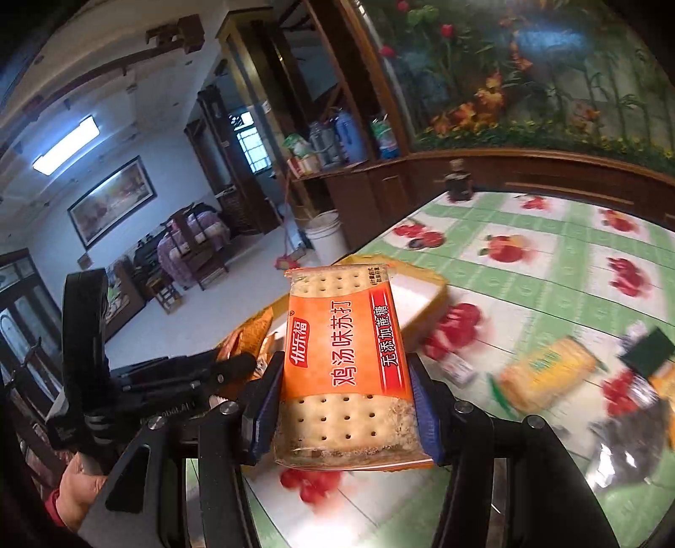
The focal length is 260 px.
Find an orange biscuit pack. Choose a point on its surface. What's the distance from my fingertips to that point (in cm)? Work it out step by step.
Where the fingertips would meet: pixel (346, 361), depth ≈ 12.9 cm
Orange biscuit pack: pixel (345, 408), depth ≈ 9.3 cm
Forward = object depth − fingertip depth = 9.3 − 12.9 = -3.6 cm
Right of the fingertips ≈ -0.1 cm
Down from the fingertips ≈ 0.9 cm
Distance = √(forward² + right² + down²) = √((-3.6)² + (-0.1)² + 0.9²) = 3.7 cm
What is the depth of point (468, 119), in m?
0.945
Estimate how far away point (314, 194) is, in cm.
209.9
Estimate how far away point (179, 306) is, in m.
2.748
